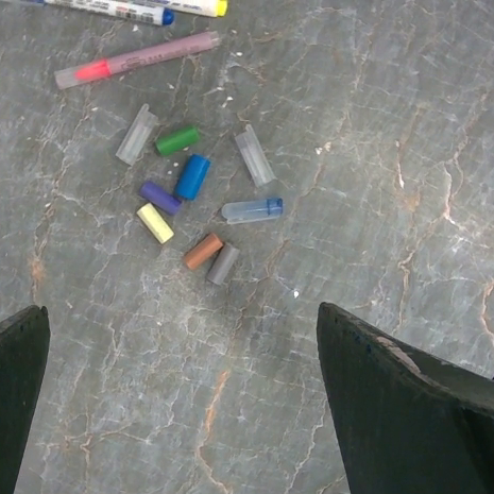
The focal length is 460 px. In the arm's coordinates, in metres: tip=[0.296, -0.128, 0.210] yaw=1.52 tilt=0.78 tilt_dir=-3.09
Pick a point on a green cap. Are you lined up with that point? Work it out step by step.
Green cap: at (177, 140)
Where the gripper would land if it went straight down: (208, 252)
Error right in the picture ~ -0.021 m
Error up in the picture ~ 0.081 m
Picture right, in the arm's axes = (cos(yaw), sin(yaw)) = (cos(1.52), sin(1.52)) = (0.051, 0.999)
Picture up, in the arm's axes = (-sin(yaw), cos(yaw)) = (-0.999, 0.051)
Move = error right * picture right + error up * picture up = -0.021 * (0.051, 0.999) + 0.081 * (-0.999, 0.051) = (-0.082, -0.017) m
Target = tip + move = (0.296, -0.128) + (-0.082, -0.017) = (0.214, -0.145) m
Distance to move = sqrt((-0.082)**2 + (-0.017)**2) = 0.084 m
Lined up (within 0.02 m)? 0.084 >= 0.02, so no
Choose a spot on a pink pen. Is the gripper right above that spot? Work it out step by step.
Pink pen: at (99, 69)
Where the gripper would land if it went straight down: (208, 252)
Error right in the picture ~ -0.077 m
Error up in the picture ~ 0.130 m
Picture right, in the arm's axes = (cos(yaw), sin(yaw)) = (cos(1.52), sin(1.52)) = (0.051, 0.999)
Picture up, in the arm's axes = (-sin(yaw), cos(yaw)) = (-0.999, 0.051)
Move = error right * picture right + error up * picture up = -0.077 * (0.051, 0.999) + 0.130 * (-0.999, 0.051) = (-0.134, -0.070) m
Target = tip + move = (0.296, -0.128) + (-0.134, -0.070) = (0.162, -0.198) m
Distance to move = sqrt((-0.134)**2 + (-0.070)**2) = 0.151 m
Lined up (within 0.02 m)? 0.151 >= 0.02, so no
